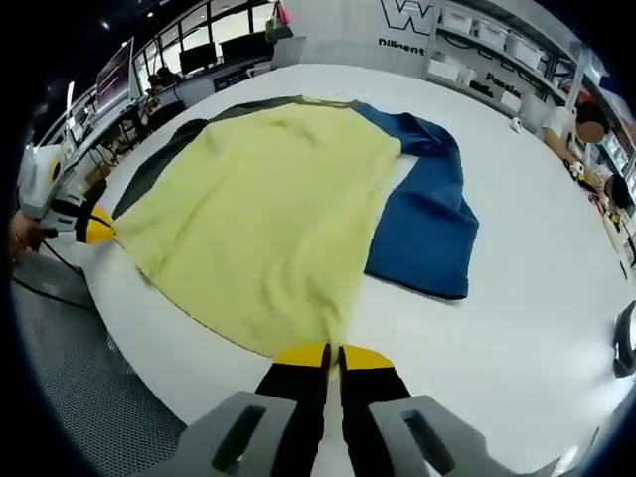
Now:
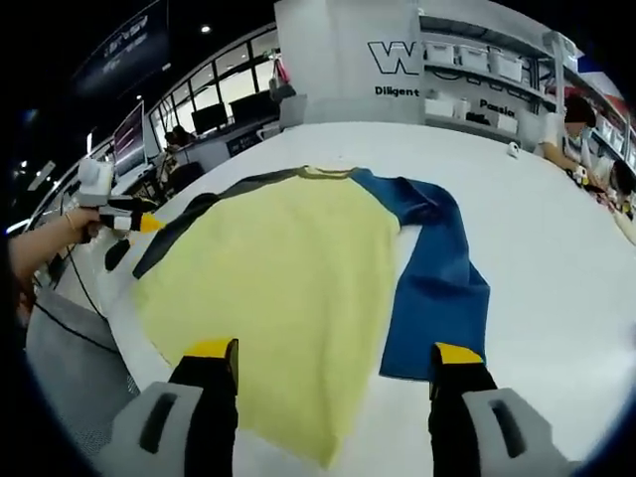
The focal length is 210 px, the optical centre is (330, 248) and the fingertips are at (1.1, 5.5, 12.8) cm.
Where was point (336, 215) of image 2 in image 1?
[336, 137]
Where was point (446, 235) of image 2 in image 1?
[443, 166]
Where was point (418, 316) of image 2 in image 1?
[407, 228]
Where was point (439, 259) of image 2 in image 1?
[433, 183]
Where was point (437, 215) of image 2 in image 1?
[438, 150]
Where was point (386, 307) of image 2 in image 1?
[376, 213]
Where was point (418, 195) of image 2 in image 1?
[422, 130]
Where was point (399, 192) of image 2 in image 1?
[402, 125]
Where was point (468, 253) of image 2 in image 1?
[462, 188]
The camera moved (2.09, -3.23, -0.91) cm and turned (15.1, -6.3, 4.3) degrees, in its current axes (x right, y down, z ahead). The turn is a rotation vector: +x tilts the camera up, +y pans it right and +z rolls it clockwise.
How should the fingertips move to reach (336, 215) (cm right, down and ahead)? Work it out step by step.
Same point in image 1: (336, 137)
Lens distortion: small
Corrected for the turn = (336, 137) rotated by (-15.1, 6.3, -4.3) degrees = (352, 199)
Shift in x = 352 - 336 = 16 px
Pixels from centre = 352 - 330 = 22 px
Depth = (focal length * move right - pixels from centre * move ahead) / shift = (210 * 2.09 - 22 * (-0.91)) / 16 = (438.9 - (-20.02)) / 16 = 458.92 / 16 = 28.7 cm
Right of the camera ≈ 0.8 cm
Down from the camera ≈ -4.7 cm
From the fingertips = (right, down, depth) - fingertips = (0.8, -4.7, 28.7) - (1.1, 5.5, 12.8) = (-0.3, -10.2, 15.9) cm
Between the fingers? no
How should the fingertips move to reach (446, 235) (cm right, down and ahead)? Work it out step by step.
Same point in image 1: (443, 166)
Lens distortion: too large to triangulate
Estimated depth ≈ 22.4 cm
Right of the camera ≈ 13.9 cm
Down from the camera ≈ -1.7 cm
From the fingertips = (right, down, depth) - fingertips = (13.9, -1.7, 22.4) - (1.1, 5.5, 12.8) = (12.8, -7.2, 9.6) cm
Between the fingers? no
